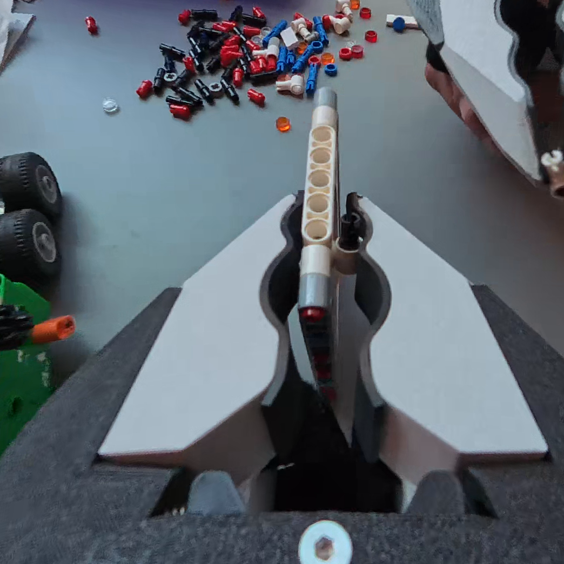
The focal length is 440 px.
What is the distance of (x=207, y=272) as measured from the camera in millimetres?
105

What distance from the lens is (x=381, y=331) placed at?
3.29 inches

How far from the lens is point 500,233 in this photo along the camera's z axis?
0.199 m

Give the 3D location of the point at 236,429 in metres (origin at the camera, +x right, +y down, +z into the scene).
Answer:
(-0.007, 0.022, 0.070)

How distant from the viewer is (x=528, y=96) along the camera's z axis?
0.378 feet

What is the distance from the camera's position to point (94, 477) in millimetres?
66

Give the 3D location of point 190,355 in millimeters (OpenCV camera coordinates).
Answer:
(-16, 13, 83)

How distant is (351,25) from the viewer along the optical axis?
0.273 m

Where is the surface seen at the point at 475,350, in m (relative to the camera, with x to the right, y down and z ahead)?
(0.036, 0.013, 0.078)

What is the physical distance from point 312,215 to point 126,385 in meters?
0.055

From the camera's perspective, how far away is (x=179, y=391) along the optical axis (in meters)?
0.077

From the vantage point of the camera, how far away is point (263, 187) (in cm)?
22.1

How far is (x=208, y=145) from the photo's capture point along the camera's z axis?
23.5 cm
